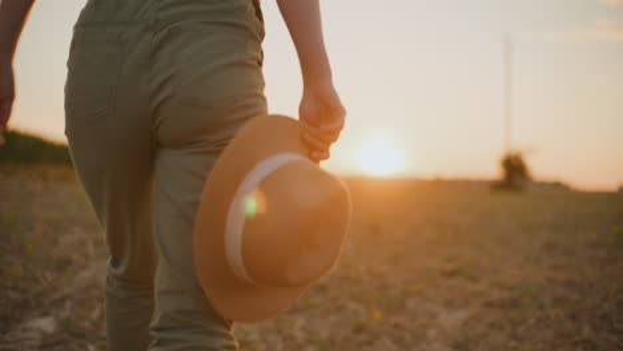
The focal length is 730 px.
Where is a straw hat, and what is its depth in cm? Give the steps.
Location: (266, 222)
Edge pixels: (245, 321), (290, 118)
Span in pixels = sqrt((290 - 245)**2 + (321 - 118)**2) = 208 px
Real span ~ 32.4 cm
Distance = focal length * real span / span in pixels = 730 * 32.4 / 208 = 113.7 cm
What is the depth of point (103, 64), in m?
1.182
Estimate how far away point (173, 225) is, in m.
1.153
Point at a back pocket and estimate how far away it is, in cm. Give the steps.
Location: (92, 79)
Edge pixels: (83, 125), (100, 33)
Span in pixels = sqrt((100 - 83)**2 + (125 - 33)**2) = 94 px
Real span ~ 15.3 cm
Distance = focal length * real span / span in pixels = 730 * 15.3 / 94 = 118.8 cm
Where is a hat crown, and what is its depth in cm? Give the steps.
Location: (296, 226)
Edge pixels: (269, 285), (321, 172)
Span in pixels = sqrt((321 - 269)**2 + (285 - 172)**2) = 124 px
Real span ~ 19.6 cm
Distance = focal length * real span / span in pixels = 730 * 19.6 / 124 = 115.4 cm
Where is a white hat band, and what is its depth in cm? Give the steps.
Location: (241, 212)
Edge pixels: (228, 262), (274, 154)
Span in pixels = sqrt((274 - 228)**2 + (262 - 154)**2) = 117 px
Real span ~ 18.2 cm
Distance = focal length * real span / span in pixels = 730 * 18.2 / 117 = 113.6 cm
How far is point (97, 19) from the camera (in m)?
1.205
